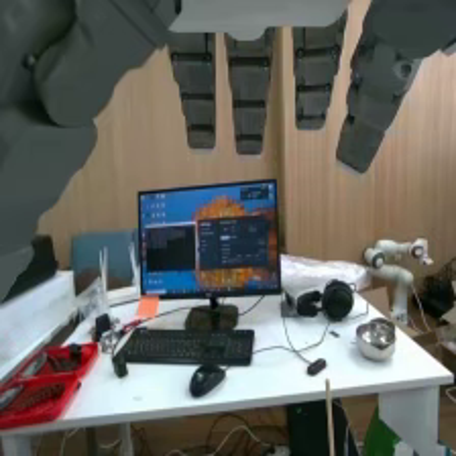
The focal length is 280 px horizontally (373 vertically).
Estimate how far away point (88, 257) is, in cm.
250.5
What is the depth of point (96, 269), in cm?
247.4
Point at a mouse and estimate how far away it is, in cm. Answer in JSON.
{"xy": [206, 377], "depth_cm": 73.7}
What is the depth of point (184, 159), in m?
2.696
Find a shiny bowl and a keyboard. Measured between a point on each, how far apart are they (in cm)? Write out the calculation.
Shiny bowl: pixel (375, 338), depth ≈ 80.7 cm
Keyboard: pixel (145, 345), depth ≈ 93.9 cm
Difference across the image ≈ 71.2 cm
Depth difference = 93.9 − 80.7 = 13.2 cm
Total distance = √(difference across the image² + depth difference²) = √(71.2² + 13.2²) = 72.4 cm
